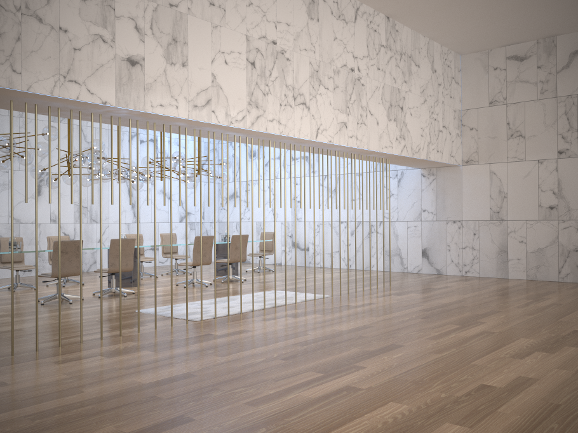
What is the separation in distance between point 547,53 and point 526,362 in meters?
8.72

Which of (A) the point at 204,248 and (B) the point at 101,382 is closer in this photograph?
(B) the point at 101,382

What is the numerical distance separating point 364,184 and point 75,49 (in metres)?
9.82

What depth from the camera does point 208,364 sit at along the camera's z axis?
4986 mm

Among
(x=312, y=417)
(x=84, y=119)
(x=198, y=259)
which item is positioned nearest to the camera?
(x=312, y=417)

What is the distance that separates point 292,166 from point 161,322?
9.49 metres

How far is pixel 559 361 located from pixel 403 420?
7.42 feet

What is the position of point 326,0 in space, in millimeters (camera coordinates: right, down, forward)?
(582, -3399, 8877)

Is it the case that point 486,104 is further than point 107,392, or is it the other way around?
point 486,104

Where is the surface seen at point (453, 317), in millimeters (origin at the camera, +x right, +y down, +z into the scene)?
(2132, 1316, 7371)

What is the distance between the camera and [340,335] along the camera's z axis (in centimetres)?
625

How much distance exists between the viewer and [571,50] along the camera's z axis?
11.4 meters

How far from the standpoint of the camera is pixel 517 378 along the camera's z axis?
454 centimetres

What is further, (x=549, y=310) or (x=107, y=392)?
(x=549, y=310)

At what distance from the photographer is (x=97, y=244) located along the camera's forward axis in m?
11.2

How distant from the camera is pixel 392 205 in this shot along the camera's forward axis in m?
14.0

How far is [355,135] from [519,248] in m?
4.99

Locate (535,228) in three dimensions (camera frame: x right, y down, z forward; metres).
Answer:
(5.12, 0.26, 11.83)

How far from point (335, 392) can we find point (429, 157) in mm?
8217

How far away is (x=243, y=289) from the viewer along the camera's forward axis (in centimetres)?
1044

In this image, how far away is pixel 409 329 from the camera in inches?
259

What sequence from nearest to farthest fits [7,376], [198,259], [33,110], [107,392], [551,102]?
[107,392]
[7,376]
[33,110]
[198,259]
[551,102]

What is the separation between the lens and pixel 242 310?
25.9 ft
